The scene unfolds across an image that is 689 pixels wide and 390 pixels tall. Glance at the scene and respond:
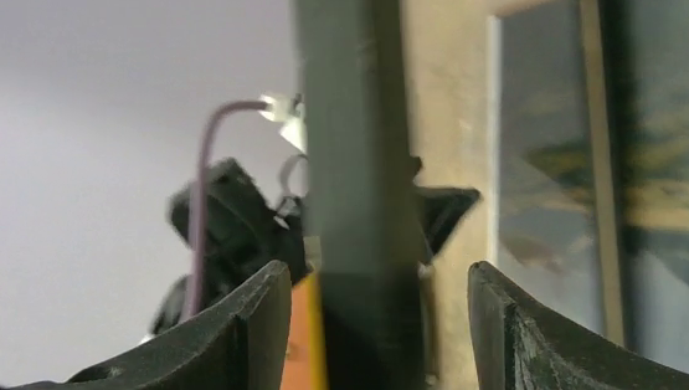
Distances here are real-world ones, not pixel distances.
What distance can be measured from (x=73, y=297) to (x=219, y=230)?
43.8 centimetres

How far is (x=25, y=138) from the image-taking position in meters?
0.737

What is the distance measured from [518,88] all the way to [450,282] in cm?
26.9

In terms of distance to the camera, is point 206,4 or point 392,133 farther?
point 206,4

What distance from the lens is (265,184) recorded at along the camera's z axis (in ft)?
2.675

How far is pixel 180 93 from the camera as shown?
0.785m

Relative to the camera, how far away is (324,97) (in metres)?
0.131

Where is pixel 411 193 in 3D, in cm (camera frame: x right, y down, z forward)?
(1.6, 0.0, 13.0)

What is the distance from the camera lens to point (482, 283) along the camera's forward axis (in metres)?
0.123

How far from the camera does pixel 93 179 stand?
0.758 metres

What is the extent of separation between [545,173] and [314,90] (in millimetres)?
391

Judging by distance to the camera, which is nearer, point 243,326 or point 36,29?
point 243,326

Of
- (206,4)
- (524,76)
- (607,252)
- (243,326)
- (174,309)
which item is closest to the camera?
(243,326)

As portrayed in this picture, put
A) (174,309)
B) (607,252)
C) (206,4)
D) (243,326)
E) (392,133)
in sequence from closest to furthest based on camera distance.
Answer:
(243,326) → (392,133) → (607,252) → (174,309) → (206,4)

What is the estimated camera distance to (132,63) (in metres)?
0.768

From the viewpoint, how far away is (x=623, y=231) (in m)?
0.387

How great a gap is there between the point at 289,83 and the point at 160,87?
0.181 metres

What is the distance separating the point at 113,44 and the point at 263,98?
0.211 metres

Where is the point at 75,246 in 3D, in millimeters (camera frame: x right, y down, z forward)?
(-364, 71, 754)

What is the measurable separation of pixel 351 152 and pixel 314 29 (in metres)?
0.031

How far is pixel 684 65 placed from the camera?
0.330 m

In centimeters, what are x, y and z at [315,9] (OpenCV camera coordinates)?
(-0.6, -4.4, 13.0)

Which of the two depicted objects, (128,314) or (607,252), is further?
(128,314)
